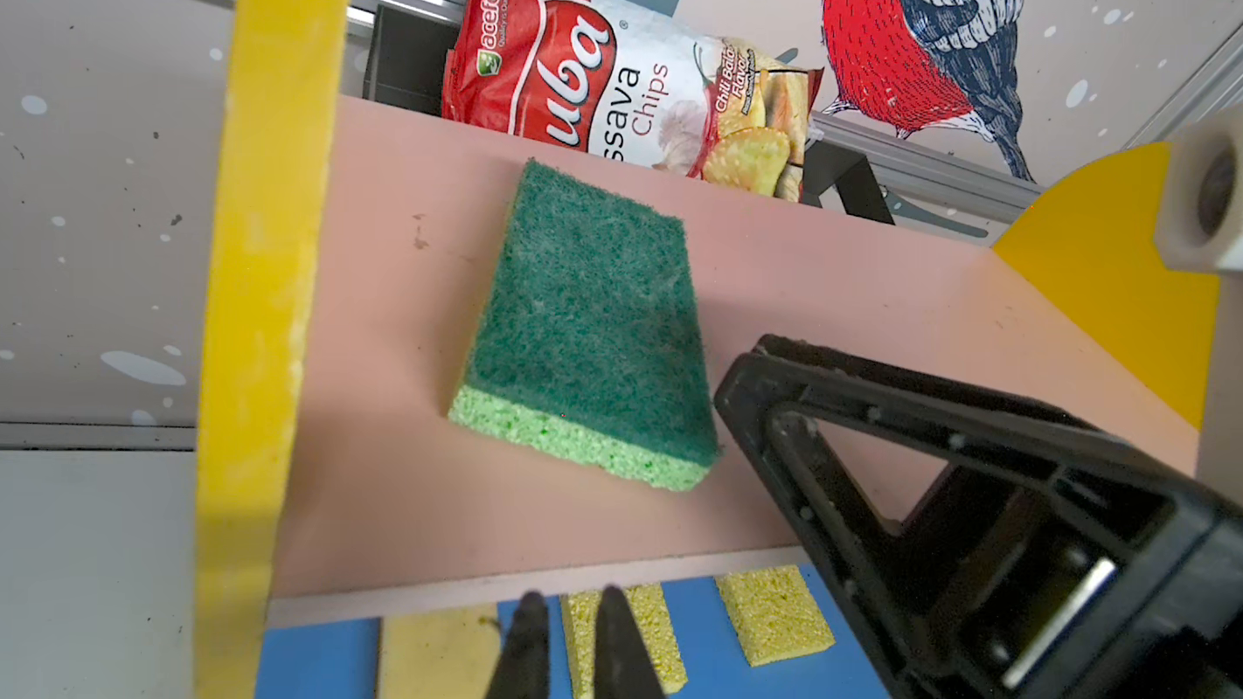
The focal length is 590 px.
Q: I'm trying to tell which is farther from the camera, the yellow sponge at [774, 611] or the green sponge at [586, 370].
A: yellow sponge
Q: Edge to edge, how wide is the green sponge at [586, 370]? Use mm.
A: 69
